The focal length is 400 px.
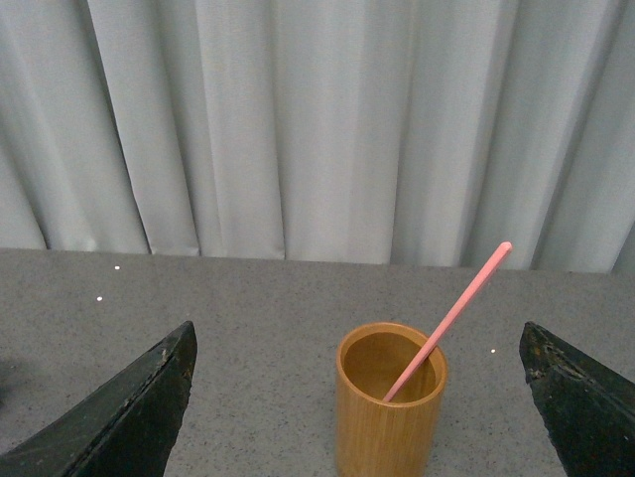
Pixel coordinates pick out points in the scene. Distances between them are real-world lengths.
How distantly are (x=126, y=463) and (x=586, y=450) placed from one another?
0.292ft

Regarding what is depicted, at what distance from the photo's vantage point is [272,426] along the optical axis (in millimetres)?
386

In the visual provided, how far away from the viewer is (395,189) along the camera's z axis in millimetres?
587

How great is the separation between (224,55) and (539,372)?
1.597 feet

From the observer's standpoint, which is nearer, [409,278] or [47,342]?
[47,342]

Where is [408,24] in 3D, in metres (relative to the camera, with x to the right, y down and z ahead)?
(0.110, -0.267, 0.478)

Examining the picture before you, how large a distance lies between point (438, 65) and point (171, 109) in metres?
0.36

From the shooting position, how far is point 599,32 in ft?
1.52

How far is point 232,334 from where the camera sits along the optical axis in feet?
1.62

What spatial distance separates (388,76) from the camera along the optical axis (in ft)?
1.62

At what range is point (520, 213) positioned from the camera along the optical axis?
0.60 m

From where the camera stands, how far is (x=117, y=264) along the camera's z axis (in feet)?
2.05

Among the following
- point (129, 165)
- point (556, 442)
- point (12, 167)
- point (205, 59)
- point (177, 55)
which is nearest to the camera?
point (556, 442)

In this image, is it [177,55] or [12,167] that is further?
[12,167]

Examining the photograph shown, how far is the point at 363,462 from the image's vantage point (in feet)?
0.99

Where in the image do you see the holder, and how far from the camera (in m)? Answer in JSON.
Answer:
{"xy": [389, 410], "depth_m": 0.263}

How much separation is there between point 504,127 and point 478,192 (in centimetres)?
9.8

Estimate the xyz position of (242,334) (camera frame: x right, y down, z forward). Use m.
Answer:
(-0.095, 0.114, 0.495)
